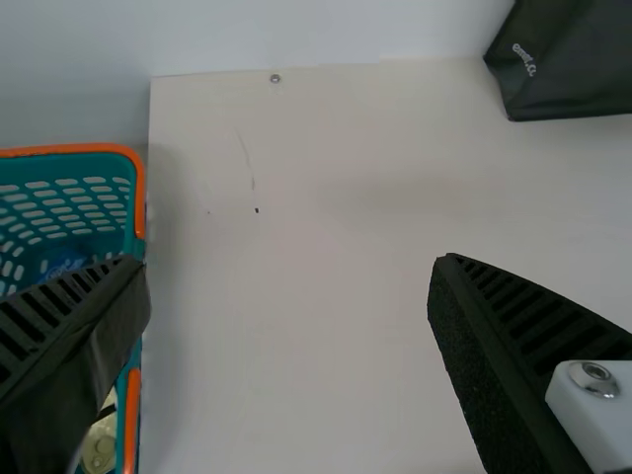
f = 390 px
3D dist the surface at [240, 190] to the surface at [409, 320] = 243 millimetres.
measured depth of the surface at [409, 320] = 409 millimetres.
the surface at [245, 28] depth value = 478 millimetres.
